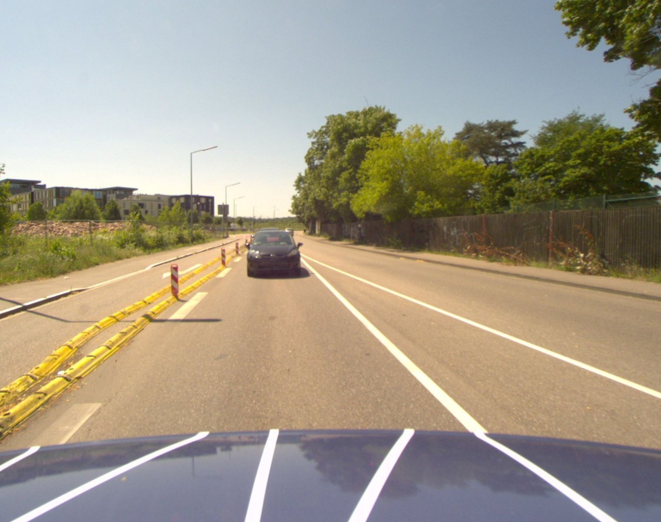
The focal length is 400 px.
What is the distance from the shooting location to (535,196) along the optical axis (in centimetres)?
5778

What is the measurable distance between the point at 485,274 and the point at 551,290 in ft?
12.2

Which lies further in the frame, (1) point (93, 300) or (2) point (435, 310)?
(1) point (93, 300)

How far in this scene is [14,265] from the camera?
1372 cm

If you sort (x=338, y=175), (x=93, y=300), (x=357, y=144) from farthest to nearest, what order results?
(x=338, y=175)
(x=357, y=144)
(x=93, y=300)

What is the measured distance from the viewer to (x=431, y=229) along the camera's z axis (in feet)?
81.0

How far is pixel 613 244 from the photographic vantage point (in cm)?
1351

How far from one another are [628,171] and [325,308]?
66142mm

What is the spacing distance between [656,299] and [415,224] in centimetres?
1704

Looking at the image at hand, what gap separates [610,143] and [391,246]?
156 ft

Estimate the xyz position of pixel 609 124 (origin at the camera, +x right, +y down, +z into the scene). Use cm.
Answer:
(4169, -2107, 6615)

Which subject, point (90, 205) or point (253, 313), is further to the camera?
point (90, 205)

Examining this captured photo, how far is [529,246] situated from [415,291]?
28.0ft

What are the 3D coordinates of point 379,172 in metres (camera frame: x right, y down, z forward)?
(3.04, -5.95, 26.75)

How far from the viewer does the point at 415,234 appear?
1051 inches

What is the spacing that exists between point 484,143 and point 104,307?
74.8 meters

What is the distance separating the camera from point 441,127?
30.1m

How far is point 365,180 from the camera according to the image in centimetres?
3181

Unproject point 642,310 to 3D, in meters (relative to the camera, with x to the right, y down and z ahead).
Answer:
(6.10, 0.95, 9.08)

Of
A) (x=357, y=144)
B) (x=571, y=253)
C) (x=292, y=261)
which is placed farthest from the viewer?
(x=357, y=144)

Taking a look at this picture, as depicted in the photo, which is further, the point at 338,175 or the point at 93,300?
the point at 338,175

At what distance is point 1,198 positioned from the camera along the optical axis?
58.3ft

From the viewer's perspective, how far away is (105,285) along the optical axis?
11.2 m
